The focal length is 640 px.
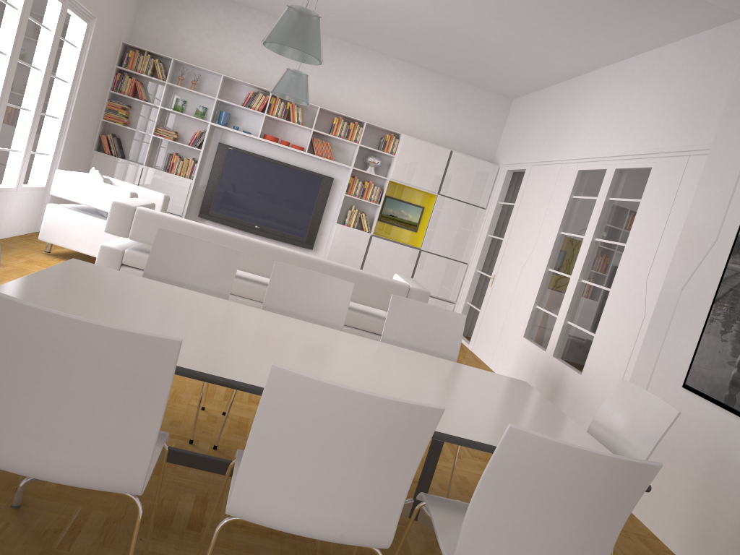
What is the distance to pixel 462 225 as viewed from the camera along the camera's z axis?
30.2 ft

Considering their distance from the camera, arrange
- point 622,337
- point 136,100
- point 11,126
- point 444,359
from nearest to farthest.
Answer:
point 444,359
point 622,337
point 11,126
point 136,100

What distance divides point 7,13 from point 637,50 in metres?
5.54

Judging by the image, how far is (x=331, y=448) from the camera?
1.70 metres

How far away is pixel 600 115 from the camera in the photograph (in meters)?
6.50

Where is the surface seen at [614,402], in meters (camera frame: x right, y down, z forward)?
(1.19, 0.67, 3.11)

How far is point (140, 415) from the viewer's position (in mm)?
1656

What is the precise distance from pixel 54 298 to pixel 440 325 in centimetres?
215

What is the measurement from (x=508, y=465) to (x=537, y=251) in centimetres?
555

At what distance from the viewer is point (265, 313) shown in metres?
3.15

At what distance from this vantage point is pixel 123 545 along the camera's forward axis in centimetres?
223

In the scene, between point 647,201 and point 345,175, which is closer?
point 647,201

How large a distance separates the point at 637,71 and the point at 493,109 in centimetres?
351

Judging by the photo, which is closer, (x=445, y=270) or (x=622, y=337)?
(x=622, y=337)

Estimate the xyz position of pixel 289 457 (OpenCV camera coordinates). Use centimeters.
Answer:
(-22, 52, 172)

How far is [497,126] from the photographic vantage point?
373 inches

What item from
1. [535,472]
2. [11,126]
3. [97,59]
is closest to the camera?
[535,472]

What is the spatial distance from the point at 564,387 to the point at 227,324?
385 centimetres

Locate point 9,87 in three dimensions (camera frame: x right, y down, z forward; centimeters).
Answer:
(-315, -155, 561)

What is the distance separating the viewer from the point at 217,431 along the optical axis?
3.40 m

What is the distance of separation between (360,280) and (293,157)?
429 centimetres

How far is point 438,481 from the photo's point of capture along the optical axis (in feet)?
12.0

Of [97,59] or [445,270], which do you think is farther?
[445,270]
